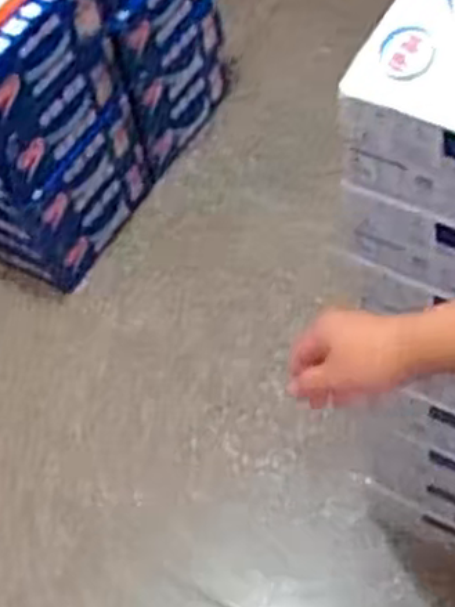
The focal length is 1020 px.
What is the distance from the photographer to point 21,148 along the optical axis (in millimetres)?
1558

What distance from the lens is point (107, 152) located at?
1723 mm

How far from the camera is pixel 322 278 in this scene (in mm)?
1769

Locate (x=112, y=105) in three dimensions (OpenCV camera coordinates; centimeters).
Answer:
(-18.7, -32.4, 169.1)

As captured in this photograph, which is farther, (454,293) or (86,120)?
(86,120)

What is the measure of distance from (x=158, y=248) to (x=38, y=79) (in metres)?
0.432

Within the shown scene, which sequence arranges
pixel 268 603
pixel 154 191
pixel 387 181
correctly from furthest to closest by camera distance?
pixel 154 191 > pixel 268 603 > pixel 387 181

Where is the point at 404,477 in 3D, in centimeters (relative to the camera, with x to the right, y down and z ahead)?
(24.0, 23.6, 137.4)

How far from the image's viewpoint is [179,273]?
73.13 inches

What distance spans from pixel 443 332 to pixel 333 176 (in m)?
1.387

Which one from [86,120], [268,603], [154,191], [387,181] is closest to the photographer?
[387,181]

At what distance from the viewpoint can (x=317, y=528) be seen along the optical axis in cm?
150.8

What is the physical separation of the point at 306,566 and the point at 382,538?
118 mm

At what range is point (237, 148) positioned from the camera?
76.06 inches

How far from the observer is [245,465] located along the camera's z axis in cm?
156.7

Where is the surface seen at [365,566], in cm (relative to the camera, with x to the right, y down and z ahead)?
(20.0, 37.9, 146.5)

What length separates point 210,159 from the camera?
192.1 cm

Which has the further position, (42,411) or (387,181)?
(42,411)

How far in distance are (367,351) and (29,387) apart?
3.765 ft

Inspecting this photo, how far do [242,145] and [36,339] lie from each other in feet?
1.765

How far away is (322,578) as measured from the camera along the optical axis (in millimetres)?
1465

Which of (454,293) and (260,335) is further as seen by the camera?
(260,335)

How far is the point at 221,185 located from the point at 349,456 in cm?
58.7
